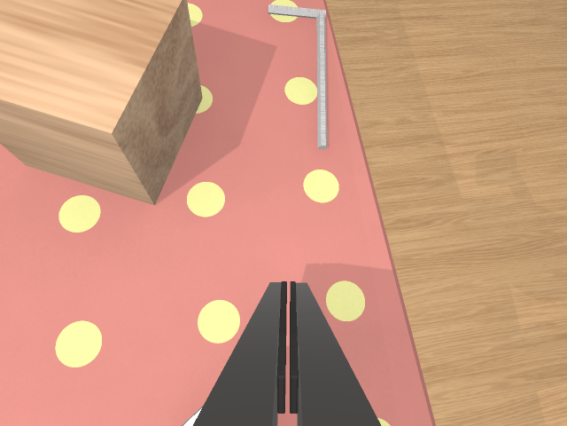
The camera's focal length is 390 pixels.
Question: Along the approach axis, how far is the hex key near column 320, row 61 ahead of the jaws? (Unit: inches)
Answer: Roughly 2.8in ahead of the tips.

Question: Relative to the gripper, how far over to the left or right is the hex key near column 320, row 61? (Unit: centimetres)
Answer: Maybe 1.3cm to the right.

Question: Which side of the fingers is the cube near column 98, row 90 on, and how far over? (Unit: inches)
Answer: About 1.8in to the left.

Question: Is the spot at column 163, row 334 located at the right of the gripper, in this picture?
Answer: no

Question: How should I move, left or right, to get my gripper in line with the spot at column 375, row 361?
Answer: Right!

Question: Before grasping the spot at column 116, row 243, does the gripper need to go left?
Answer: yes

